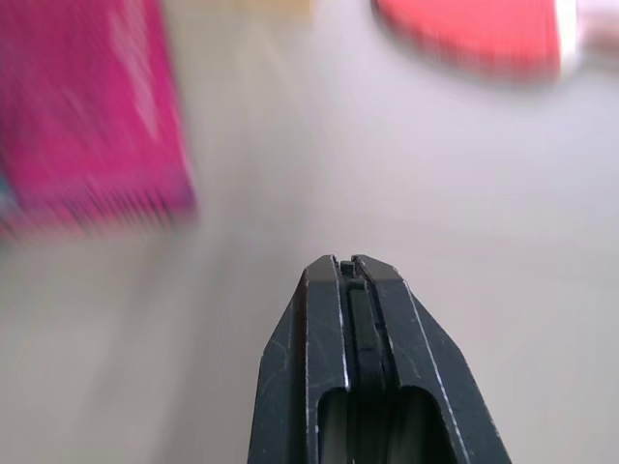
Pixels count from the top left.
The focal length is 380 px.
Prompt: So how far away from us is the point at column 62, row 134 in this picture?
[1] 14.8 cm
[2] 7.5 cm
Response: 1

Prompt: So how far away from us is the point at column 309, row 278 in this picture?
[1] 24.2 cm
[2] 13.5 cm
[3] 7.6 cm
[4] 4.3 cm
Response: 3

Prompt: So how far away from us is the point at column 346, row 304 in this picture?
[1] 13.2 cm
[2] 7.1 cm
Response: 2

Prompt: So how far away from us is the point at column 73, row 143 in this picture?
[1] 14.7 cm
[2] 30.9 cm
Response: 1

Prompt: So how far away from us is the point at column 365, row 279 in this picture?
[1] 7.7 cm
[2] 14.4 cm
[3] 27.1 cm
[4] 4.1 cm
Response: 1

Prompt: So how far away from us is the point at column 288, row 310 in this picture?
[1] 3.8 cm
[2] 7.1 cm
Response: 2

